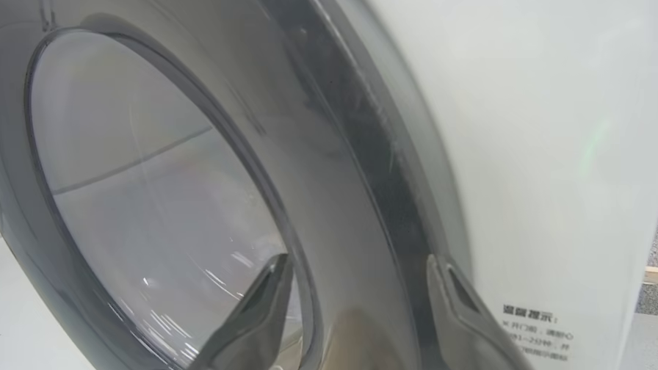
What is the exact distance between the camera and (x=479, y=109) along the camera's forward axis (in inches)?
5.12

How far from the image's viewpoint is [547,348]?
5.71 inches

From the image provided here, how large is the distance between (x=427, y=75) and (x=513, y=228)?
0.227 ft

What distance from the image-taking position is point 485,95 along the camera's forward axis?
128mm

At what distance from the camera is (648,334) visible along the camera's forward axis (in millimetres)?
656

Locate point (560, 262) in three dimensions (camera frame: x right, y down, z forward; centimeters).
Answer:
(9.0, 3.0, 13.2)

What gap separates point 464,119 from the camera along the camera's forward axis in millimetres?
134

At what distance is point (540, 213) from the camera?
0.428 ft

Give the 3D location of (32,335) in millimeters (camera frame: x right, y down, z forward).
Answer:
(-859, 435, 1049)

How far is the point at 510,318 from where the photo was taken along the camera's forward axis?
14.9 cm

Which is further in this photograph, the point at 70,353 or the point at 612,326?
the point at 70,353

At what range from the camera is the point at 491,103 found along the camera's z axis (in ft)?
0.42

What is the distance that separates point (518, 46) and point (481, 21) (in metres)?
0.01

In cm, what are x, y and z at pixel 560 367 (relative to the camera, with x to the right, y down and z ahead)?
(10.2, 8.1, 14.5)

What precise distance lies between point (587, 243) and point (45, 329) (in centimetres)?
138.0

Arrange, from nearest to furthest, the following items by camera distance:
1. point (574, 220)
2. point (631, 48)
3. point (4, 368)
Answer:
point (631, 48) < point (574, 220) < point (4, 368)

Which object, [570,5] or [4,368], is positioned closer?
[570,5]

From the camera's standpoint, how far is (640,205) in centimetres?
11.4

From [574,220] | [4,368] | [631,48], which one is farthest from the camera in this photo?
[4,368]

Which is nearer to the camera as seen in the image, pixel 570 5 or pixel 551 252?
pixel 570 5

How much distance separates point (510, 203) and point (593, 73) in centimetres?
5.2

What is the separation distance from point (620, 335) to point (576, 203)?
2.36 inches

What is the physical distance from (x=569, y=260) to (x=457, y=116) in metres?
0.07
